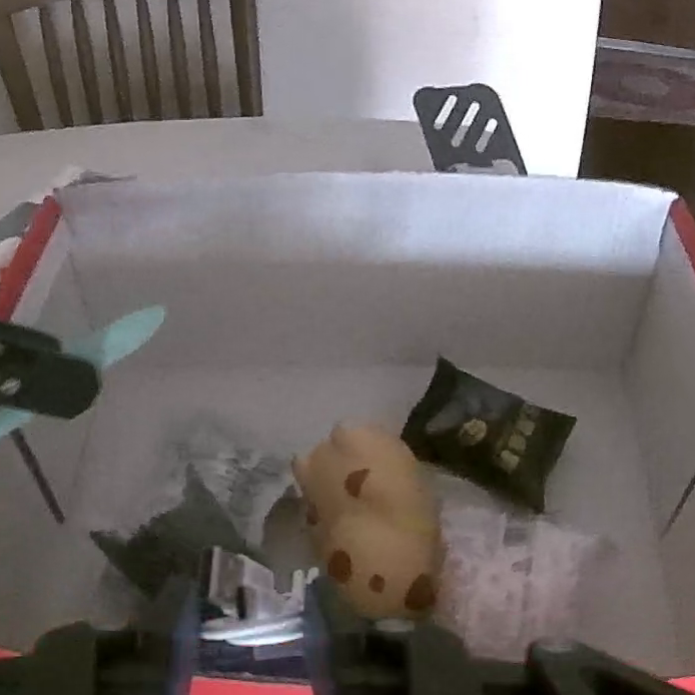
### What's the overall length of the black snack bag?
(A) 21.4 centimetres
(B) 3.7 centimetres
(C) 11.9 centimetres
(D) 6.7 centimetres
(D) 6.7 centimetres

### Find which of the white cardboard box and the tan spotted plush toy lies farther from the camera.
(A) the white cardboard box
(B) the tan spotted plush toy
(A) the white cardboard box

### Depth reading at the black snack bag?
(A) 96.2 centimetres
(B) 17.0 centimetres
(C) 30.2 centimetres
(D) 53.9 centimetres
(C) 30.2 centimetres

